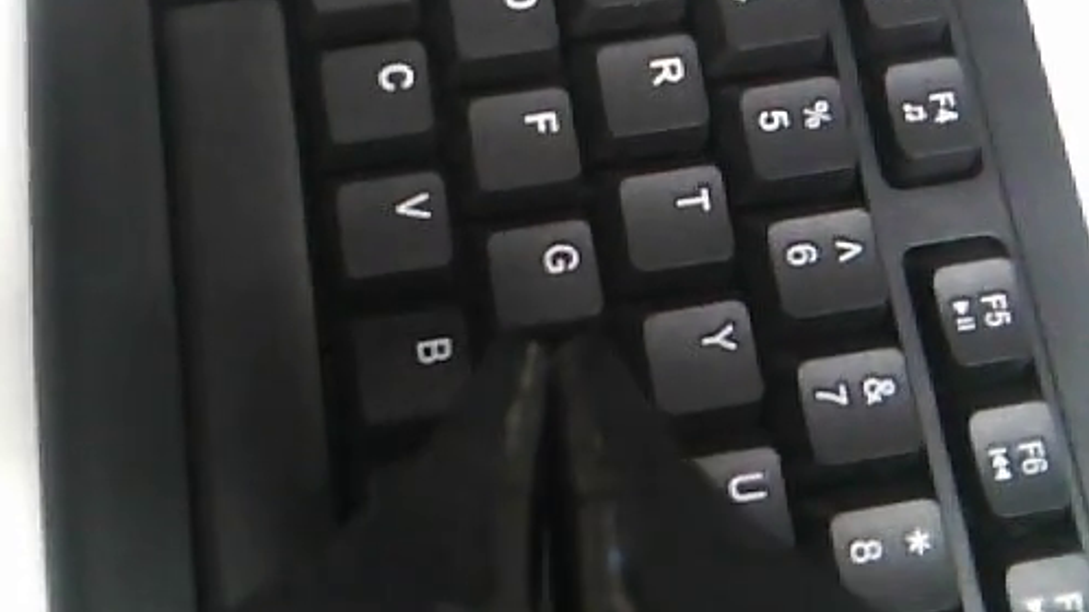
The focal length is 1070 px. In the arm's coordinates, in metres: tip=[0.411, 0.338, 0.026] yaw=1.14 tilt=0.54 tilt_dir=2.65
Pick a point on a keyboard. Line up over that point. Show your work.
Keyboard: pixel (466, 18)
Where the gripper would land: (539, 459)
Gap right in the image ≈ -0.011 m
Gap up in the image ≈ 0.060 m
Image right, in the arm's axes = (cos(yaw), sin(yaw)) = (cos(1.14), sin(1.14)) = (0.418, 0.909)
Image up, in the arm's axes = (-sin(yaw), cos(yaw)) = (-0.909, 0.418)
Move = gap right × image right + gap up × image up = -0.011 × (0.418, 0.909) + 0.060 × (-0.909, 0.418) = (-0.059, 0.015) m
New position = tip + move = (0.411, 0.338) + (-0.059, 0.015) = (0.352, 0.353) m
Length of the move = √((-0.059)² + 0.015²) = 0.061 m
Lined up before moving (within 0.02 m)? 0.061 ≥ 0.02, so no
